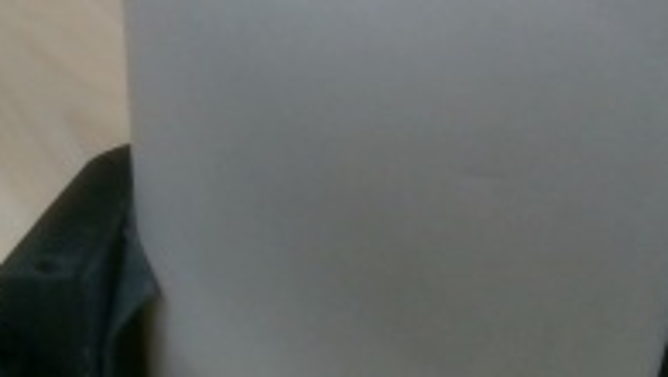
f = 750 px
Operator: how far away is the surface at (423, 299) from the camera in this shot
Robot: 5.7 cm
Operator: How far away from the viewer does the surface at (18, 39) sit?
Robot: 28.2 cm
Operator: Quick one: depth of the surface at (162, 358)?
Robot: 7.1 cm
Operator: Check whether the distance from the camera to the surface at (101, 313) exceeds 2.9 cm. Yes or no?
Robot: yes
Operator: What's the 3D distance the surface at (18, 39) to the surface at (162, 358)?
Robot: 24.7 cm
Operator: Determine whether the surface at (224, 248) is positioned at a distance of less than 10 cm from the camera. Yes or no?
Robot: yes
